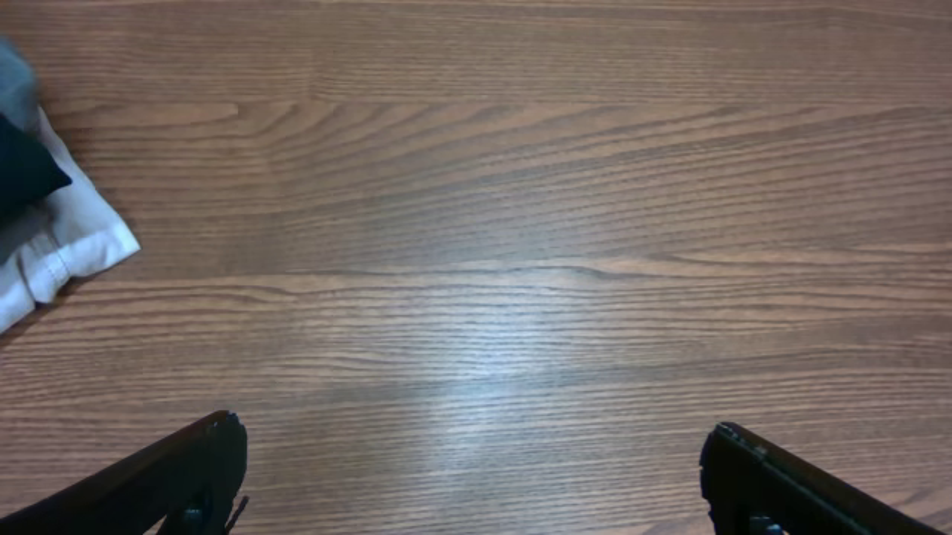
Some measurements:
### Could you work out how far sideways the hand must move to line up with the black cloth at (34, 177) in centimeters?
left 19.5

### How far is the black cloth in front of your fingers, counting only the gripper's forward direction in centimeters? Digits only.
13.6

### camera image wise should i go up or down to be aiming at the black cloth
up

